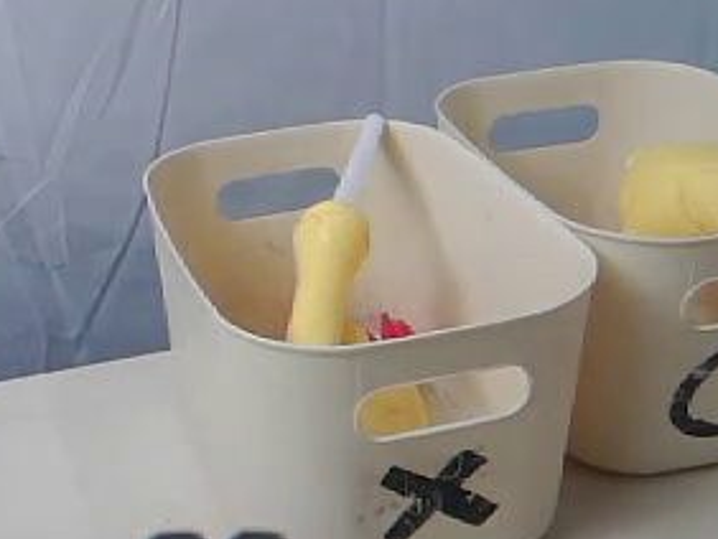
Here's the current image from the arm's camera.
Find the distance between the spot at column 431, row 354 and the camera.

About 520 millimetres

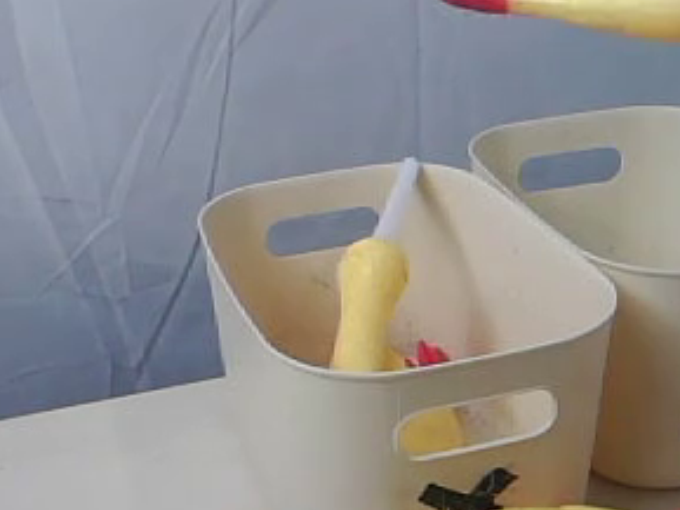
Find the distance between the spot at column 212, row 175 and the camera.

About 877 millimetres

